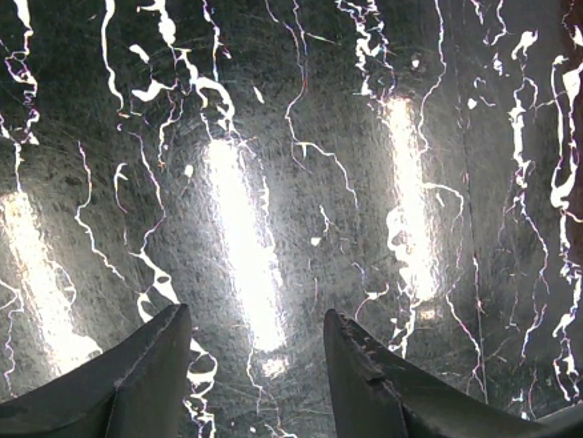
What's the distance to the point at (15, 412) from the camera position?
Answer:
It's 6.7 cm away.
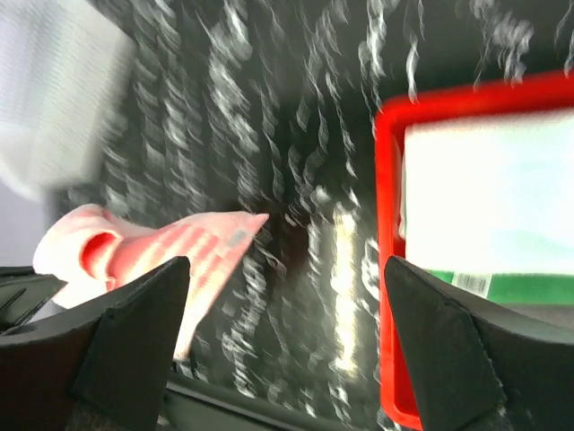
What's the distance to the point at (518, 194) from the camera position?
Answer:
It's 27.5 cm away.
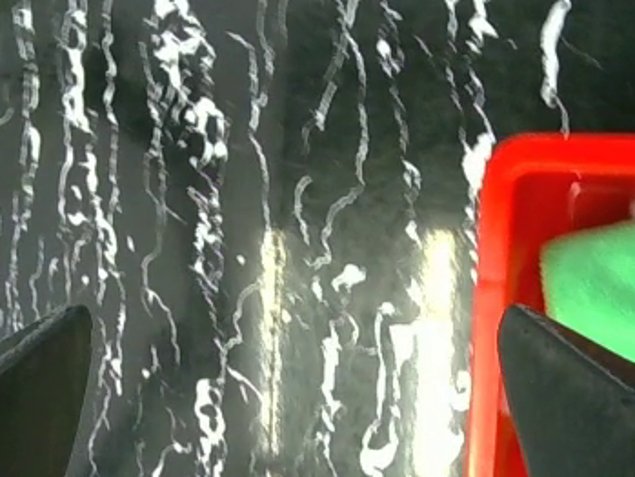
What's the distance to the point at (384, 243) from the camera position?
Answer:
It's 41.0 cm away.
